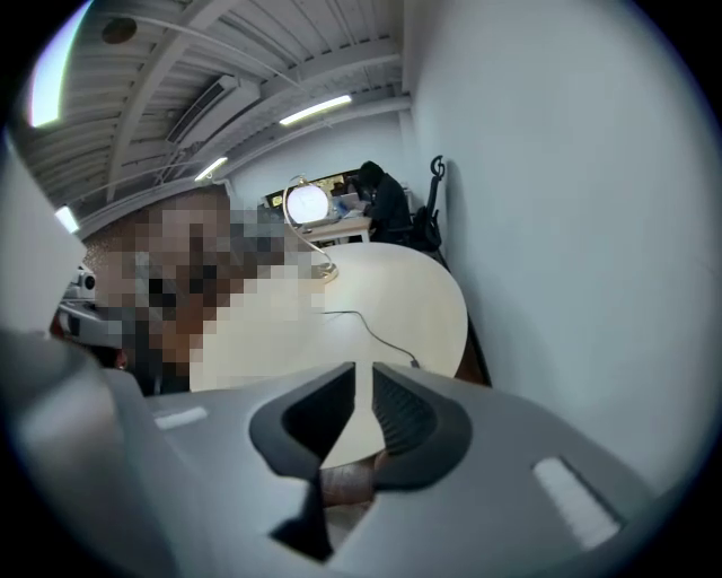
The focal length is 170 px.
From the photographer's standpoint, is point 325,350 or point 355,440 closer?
point 355,440

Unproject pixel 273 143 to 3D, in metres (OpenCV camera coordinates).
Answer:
(-1.976, -3.066, 2.900)

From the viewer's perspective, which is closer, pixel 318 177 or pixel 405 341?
pixel 405 341

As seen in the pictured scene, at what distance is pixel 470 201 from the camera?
2.999 ft

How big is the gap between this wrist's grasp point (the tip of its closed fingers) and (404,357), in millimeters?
268

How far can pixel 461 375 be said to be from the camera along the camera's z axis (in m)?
0.912

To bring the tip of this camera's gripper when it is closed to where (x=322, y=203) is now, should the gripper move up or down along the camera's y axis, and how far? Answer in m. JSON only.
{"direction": "up", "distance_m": 0.308}

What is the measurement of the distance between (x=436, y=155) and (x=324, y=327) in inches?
78.36

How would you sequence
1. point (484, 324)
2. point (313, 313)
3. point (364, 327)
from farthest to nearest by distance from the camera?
point (484, 324)
point (313, 313)
point (364, 327)

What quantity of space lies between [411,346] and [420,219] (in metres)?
1.324

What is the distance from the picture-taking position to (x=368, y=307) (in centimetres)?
48.9

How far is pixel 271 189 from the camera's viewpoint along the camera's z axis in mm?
3954

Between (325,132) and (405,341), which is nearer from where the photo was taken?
(405,341)

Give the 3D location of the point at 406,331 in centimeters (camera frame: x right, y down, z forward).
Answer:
(10.5, 11.7, 39.1)

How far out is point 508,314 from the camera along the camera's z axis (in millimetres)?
621

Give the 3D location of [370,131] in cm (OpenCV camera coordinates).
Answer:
(16.4, -316.1, 288.3)

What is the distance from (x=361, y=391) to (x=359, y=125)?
4344 mm

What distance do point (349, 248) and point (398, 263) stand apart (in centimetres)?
33.9

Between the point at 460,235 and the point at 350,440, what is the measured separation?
1405mm

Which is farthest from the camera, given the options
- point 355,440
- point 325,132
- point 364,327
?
point 325,132

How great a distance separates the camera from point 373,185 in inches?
54.50

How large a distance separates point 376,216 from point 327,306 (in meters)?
1.066

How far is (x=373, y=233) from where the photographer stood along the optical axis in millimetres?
1539

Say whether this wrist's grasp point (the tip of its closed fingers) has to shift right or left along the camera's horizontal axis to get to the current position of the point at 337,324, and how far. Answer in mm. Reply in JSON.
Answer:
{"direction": "left", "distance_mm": 61}

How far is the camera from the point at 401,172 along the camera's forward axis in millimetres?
3246

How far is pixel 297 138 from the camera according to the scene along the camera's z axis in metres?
3.146

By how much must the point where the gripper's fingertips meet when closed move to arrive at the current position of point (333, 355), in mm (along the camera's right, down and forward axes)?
(-61, 115, 265)
